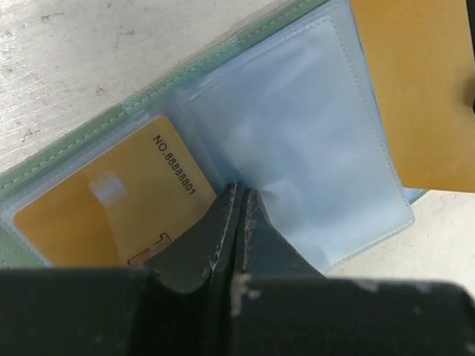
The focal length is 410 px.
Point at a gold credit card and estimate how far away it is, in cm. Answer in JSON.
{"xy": [135, 197], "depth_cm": 13.3}
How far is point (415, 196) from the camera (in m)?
0.191
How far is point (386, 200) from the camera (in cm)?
16.7
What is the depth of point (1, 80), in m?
0.116
